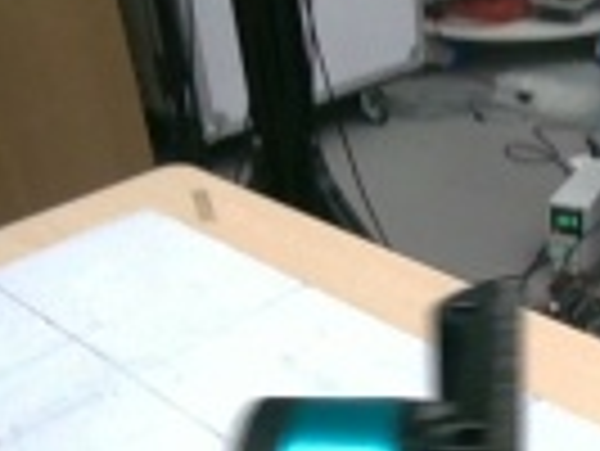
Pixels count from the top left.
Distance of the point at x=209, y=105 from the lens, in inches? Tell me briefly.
The camera sees the point at x=209, y=105 at a depth of 85.0 inches.
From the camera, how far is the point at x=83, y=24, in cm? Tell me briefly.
The z-distance from the camera to the point at x=83, y=24 is 219.1 centimeters.
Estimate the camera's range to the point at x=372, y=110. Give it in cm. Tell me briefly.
The estimated depth of the point at x=372, y=110 from the camera is 284.0 centimeters.
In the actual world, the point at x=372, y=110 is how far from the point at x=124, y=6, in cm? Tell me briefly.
The distance of the point at x=372, y=110 from the point at x=124, y=6 is about 79.2 centimeters.
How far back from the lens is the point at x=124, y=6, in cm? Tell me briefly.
The point at x=124, y=6 is at a depth of 231.3 centimeters.
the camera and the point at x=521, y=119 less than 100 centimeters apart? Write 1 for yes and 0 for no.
0
